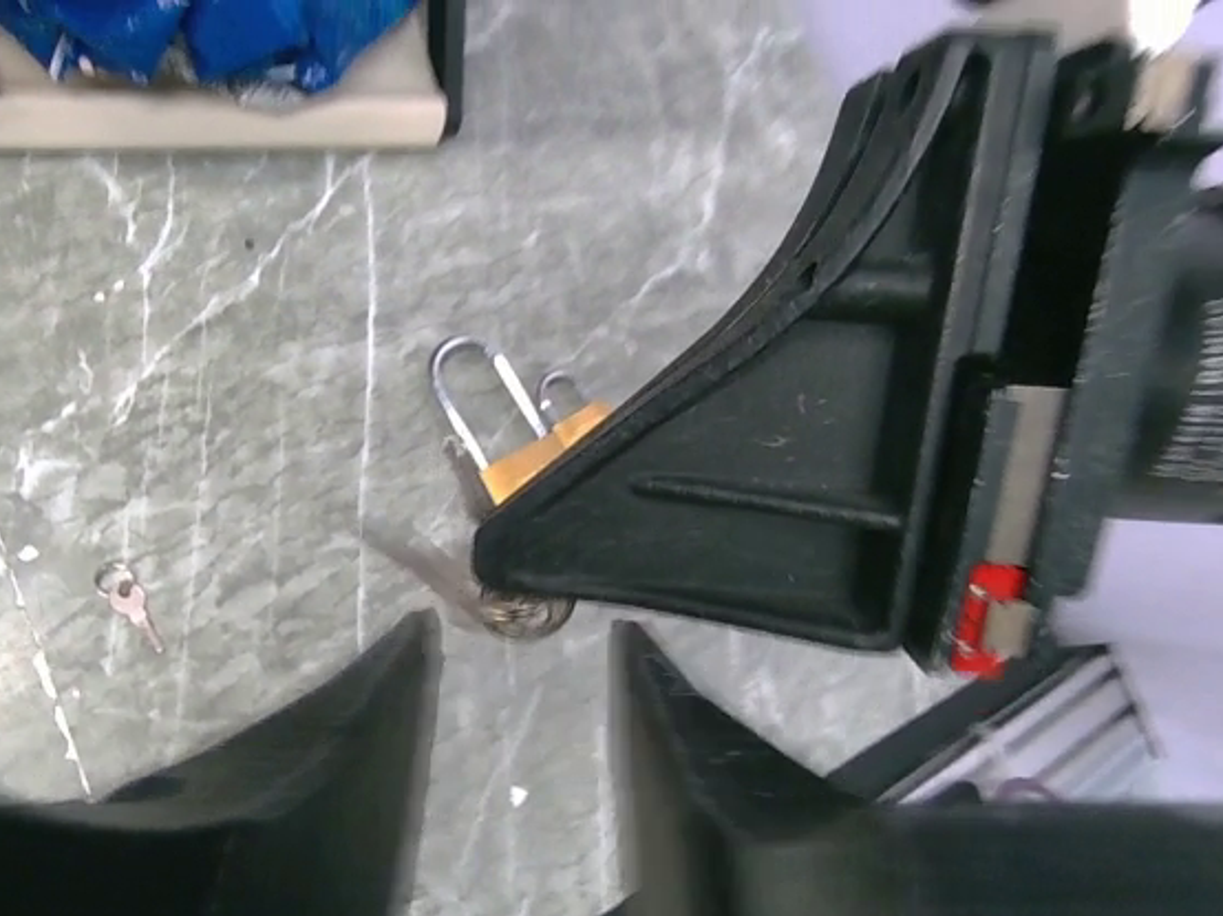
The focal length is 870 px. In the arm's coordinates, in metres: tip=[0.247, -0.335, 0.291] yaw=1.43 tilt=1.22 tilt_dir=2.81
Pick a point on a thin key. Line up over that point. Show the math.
Thin key: pixel (129, 597)
Where the gripper would land: (262, 730)
Offset right in the image ≈ -0.061 m
Offset up in the image ≈ 0.053 m
Image right, in the arm's axes = (cos(yaw), sin(yaw)) = (cos(1.43), sin(1.43)) = (0.140, 0.990)
Image up, in the arm's axes = (-sin(yaw), cos(yaw)) = (-0.990, 0.140)
Move = offset right · image right + offset up · image up = -0.061 · (0.140, 0.990) + 0.053 · (-0.990, 0.140) = (-0.061, -0.053) m
Goal = tip + move = (0.247, -0.335) + (-0.061, -0.053) = (0.186, -0.388) m
Length of the move = √((-0.061)² + (-0.053)²) = 0.081 m
Lined up to begin with (within 0.02 m)? 0.081 ≥ 0.02, so no
